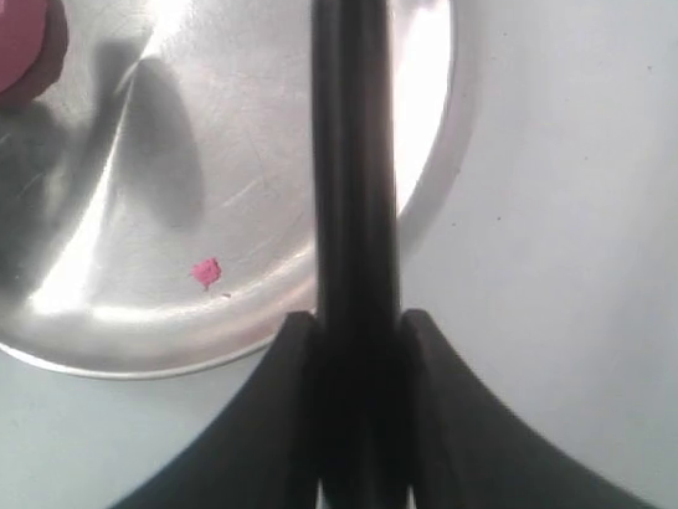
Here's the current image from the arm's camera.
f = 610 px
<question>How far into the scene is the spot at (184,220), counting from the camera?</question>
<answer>26.4 centimeters, roughly.</answer>
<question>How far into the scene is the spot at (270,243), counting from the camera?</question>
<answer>26.0 centimeters, roughly.</answer>
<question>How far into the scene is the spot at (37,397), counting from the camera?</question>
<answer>27.4 centimeters, roughly.</answer>
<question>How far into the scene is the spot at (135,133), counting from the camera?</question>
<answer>26.8 centimeters, roughly.</answer>
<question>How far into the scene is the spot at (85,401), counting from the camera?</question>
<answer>27.0 centimeters, roughly.</answer>
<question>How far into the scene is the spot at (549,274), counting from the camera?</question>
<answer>24.9 centimeters, roughly.</answer>
